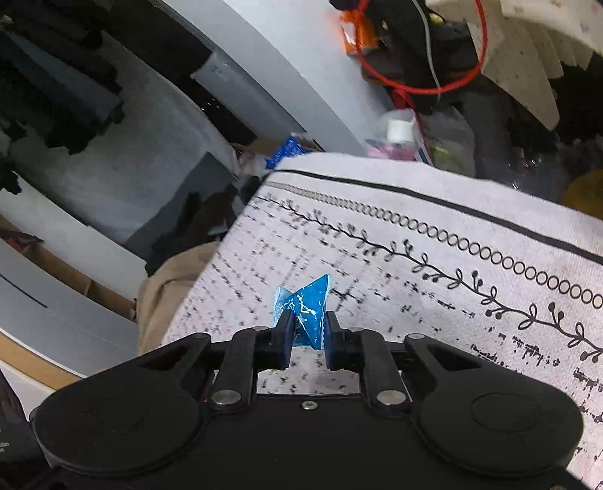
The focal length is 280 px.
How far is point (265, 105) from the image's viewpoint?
3.823 ft

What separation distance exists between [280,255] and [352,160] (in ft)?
0.526

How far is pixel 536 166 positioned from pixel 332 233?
635mm

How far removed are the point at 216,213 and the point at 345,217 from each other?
1.254m

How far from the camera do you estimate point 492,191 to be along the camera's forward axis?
0.690 feet

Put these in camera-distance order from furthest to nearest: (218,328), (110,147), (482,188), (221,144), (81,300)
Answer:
1. (221,144)
2. (110,147)
3. (81,300)
4. (218,328)
5. (482,188)

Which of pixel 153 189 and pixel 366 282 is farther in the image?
pixel 153 189

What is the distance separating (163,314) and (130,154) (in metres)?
1.355

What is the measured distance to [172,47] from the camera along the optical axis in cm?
139.1

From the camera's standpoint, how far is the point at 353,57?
2.295 ft

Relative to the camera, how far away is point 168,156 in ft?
5.389

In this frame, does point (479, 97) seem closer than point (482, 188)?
No

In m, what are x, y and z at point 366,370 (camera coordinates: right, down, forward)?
(0.016, 0.033, 0.070)

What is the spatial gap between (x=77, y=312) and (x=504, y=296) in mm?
1619

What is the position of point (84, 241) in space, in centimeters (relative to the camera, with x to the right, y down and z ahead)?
(-144.0, -3.9, 137.5)

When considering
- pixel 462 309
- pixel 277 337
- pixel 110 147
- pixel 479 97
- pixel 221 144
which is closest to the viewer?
pixel 277 337

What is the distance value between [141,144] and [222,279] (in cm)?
160.4

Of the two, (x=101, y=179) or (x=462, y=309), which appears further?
(x=101, y=179)

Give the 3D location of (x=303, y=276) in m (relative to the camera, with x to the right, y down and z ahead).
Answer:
(-0.007, 0.033, 0.329)

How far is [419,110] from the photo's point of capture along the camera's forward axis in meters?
0.583

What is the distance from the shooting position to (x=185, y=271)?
856mm

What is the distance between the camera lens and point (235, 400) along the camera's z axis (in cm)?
5.5

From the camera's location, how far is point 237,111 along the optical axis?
55.21 inches
